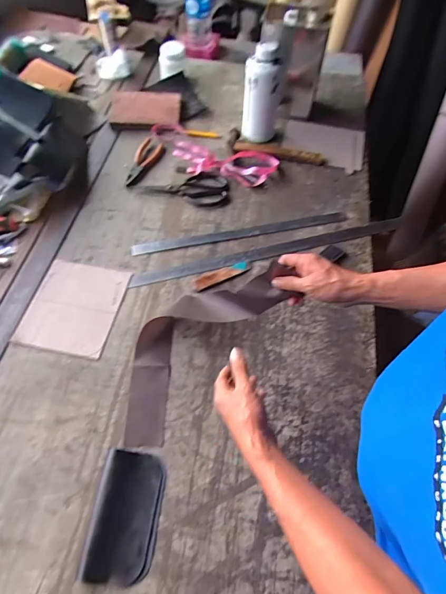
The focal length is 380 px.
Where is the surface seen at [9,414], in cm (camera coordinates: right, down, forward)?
(-34.9, 19.2, 61.8)

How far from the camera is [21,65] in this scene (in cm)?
109.7

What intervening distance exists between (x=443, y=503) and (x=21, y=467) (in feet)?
1.866

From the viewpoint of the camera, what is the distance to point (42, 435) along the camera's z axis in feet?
1.988

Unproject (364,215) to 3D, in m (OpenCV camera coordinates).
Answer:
(0.332, -0.191, 0.887)

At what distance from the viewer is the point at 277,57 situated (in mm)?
894

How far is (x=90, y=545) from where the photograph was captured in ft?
1.679

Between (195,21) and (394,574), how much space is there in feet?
4.674

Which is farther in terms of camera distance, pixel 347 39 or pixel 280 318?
pixel 347 39

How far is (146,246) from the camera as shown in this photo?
32.25 inches

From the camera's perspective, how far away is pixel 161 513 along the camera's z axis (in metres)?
0.549

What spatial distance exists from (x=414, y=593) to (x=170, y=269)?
2.041 feet

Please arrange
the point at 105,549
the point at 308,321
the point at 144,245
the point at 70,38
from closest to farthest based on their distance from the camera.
the point at 105,549 → the point at 308,321 → the point at 144,245 → the point at 70,38

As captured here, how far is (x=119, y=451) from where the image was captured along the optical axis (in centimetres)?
57.6

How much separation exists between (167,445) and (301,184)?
26.47 inches

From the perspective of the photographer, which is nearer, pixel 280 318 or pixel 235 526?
pixel 235 526

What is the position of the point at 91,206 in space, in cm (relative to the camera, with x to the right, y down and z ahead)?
(-30.6, -21.1, 88.4)

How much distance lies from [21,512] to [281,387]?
1.436 feet

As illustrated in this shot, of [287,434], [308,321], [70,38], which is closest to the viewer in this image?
[287,434]

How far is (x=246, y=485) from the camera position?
0.572 metres

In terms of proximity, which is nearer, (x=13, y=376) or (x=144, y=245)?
(x=13, y=376)

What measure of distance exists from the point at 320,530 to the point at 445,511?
13.4 centimetres

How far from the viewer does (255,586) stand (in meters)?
0.506
